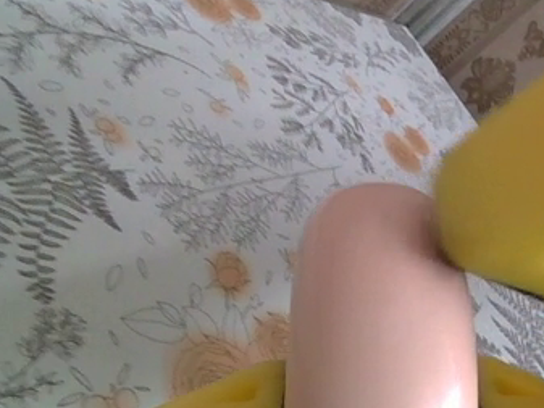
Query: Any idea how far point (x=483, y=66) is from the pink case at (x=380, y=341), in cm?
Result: 71.2
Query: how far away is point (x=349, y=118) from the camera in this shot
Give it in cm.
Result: 45.2
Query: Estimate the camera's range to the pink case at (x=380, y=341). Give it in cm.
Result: 6.0
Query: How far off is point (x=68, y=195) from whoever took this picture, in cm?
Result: 25.1
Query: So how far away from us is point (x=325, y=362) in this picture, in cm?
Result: 6.1
